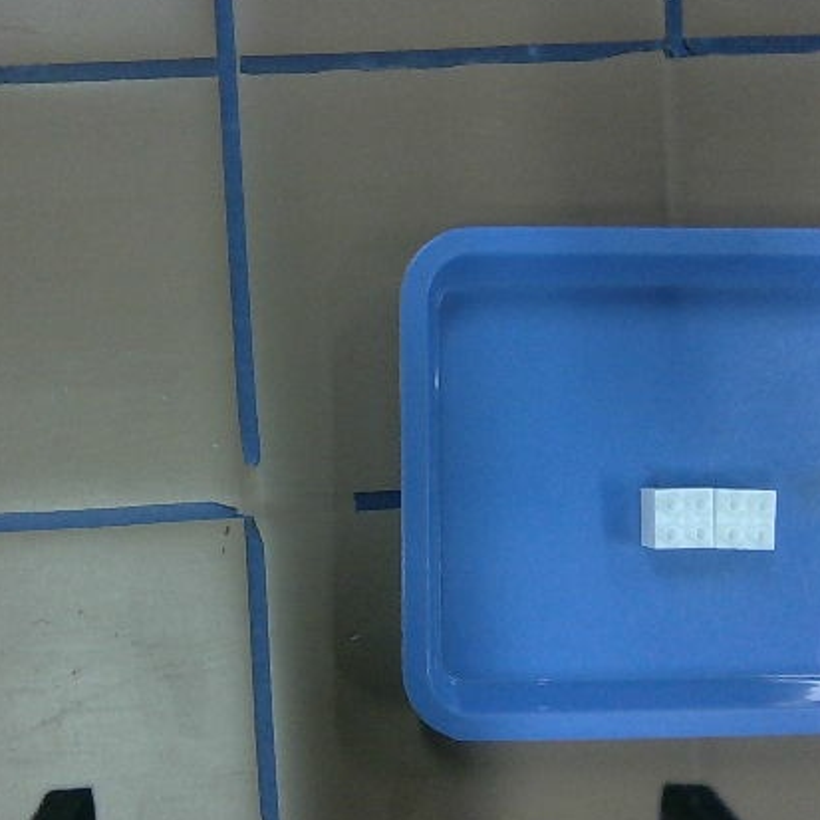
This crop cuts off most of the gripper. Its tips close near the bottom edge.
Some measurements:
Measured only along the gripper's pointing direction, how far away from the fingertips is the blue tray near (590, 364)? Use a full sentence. The approach-axis offset between the TCP and the blue tray near (590, 364) is 35.9 centimeters.
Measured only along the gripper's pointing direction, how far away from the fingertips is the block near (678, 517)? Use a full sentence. The approach-axis offset between the TCP and the block near (678, 517) is 33.3 centimeters.
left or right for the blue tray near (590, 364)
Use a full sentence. For alignment with the blue tray near (590, 364), the direction of travel is right.
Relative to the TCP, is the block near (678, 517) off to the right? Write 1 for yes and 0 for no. 1
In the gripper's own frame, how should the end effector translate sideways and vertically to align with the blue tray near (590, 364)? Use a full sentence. In the tool frame, pointing the fingers straight at the blue tray near (590, 364) calls for a shift of 13.9 centimeters to the right and 7.4 centimeters up.
